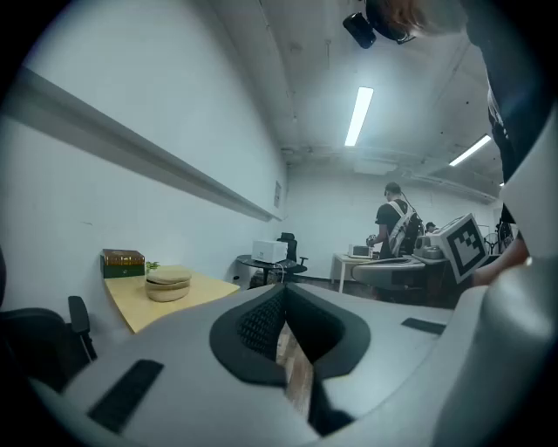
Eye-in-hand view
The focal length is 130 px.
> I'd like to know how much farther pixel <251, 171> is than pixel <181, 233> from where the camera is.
Approximately 0.78 meters.
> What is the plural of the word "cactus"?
Both "cacti" and "cactuses" are accepted plurals.
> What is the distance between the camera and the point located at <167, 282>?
Approximately 0.42 meters.
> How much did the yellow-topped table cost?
The photo doesn't show what the table cost, so I can't tell.
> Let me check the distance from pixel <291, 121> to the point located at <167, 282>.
Approximately 2.80 meters.
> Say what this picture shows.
A fisheye view from a gripper shows a white-walled room with a yellow table at the left, black office chairs, and people working in the background.
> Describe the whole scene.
This is an indoor workspace with pale walls and long bright ceiling lights, seen through a wide fisheye lens. A yellow table on the left holds a round tan object and a dark green and brown box-like object, with a black chair nearby. Farther back are more tables and a person in dark clothing wearing white straps, while a black-and-white square marker is visible on the right.
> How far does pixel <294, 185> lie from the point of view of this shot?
Approximately 3.66 meters.
